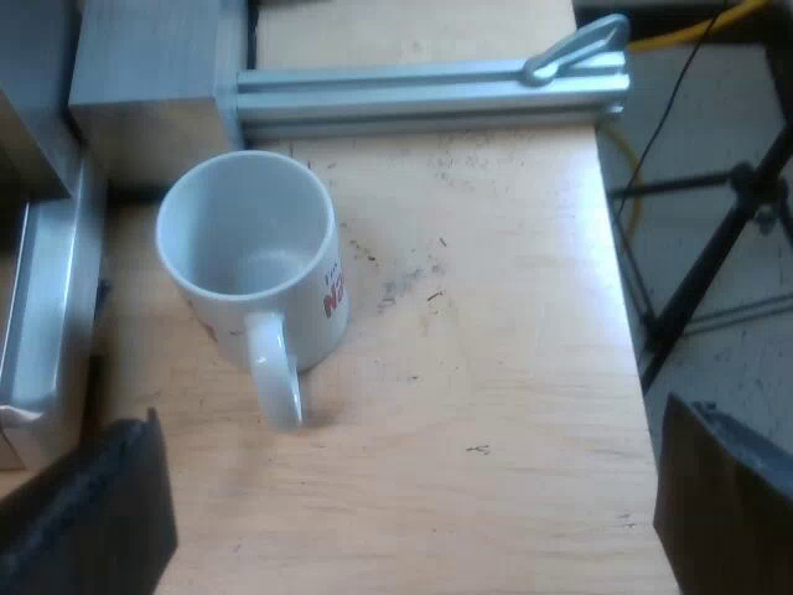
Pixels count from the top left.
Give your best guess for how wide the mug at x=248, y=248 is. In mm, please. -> 79 mm
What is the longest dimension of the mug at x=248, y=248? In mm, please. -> 123 mm
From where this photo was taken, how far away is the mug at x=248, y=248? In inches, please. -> 16.4 in
